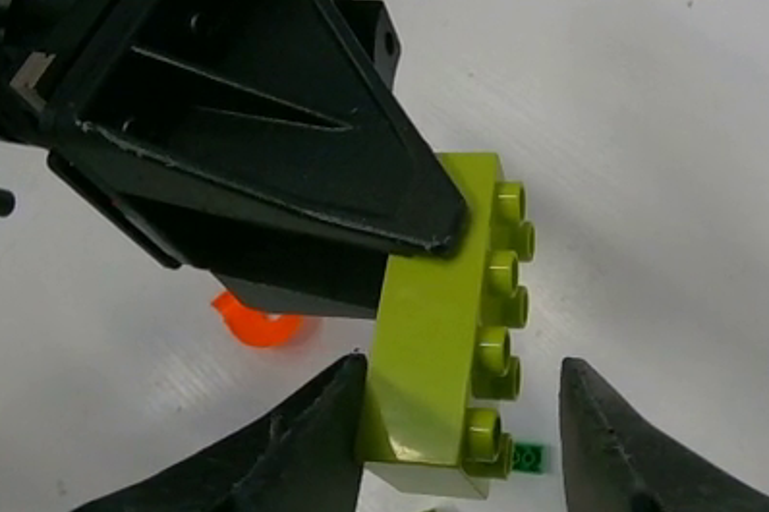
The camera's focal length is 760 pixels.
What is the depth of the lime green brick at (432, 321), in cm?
13.9
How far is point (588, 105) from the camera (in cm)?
45.7
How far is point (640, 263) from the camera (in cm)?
43.2
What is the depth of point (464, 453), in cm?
13.2
